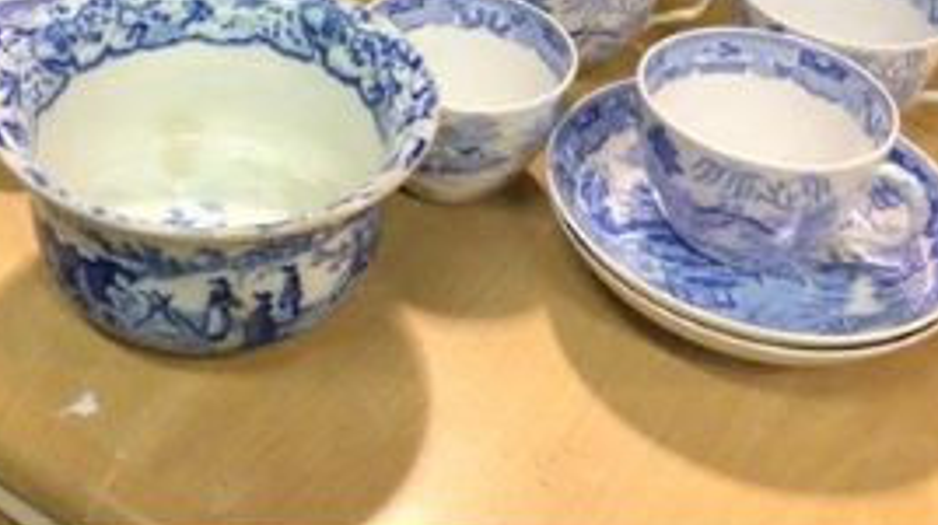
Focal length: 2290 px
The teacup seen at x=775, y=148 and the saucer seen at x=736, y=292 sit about 66 millimetres from each other.
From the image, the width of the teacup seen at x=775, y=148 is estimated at 89 millimetres.
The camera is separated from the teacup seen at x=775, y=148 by 878 millimetres.
